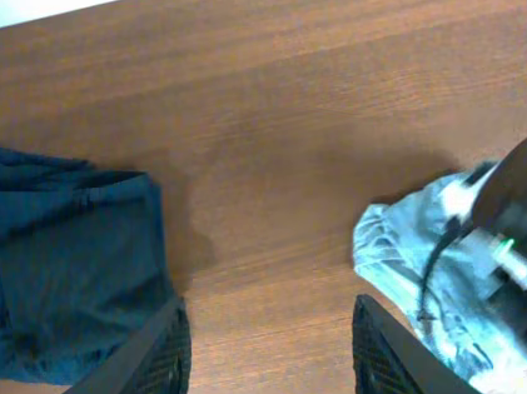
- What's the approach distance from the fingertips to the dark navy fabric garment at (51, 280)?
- 260 mm
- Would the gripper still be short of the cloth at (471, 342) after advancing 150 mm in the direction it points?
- yes
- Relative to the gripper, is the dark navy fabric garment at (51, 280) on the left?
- yes
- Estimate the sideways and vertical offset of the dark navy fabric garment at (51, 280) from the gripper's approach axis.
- left 234 mm, down 217 mm
